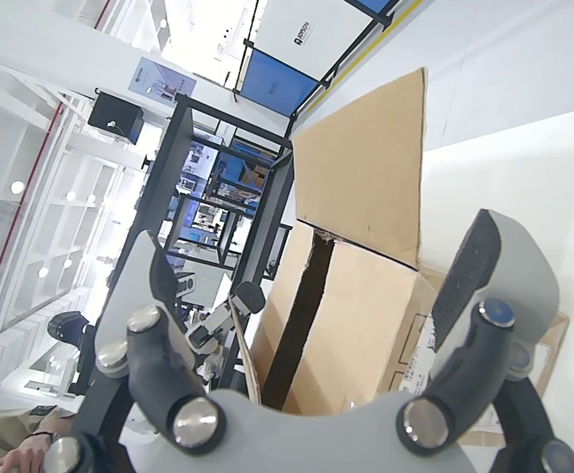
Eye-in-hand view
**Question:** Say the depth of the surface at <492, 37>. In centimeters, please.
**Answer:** Roughly 124.6 centimeters.

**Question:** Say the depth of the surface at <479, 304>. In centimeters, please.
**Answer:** Roughly 7.1 centimeters.

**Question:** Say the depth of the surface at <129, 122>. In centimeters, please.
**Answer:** Roughly 409.7 centimeters.

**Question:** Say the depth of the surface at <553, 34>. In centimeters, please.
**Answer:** Roughly 93.6 centimeters.

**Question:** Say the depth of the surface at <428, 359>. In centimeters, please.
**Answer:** Roughly 19.5 centimeters.

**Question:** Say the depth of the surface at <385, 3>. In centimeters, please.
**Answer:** Roughly 223.3 centimeters.

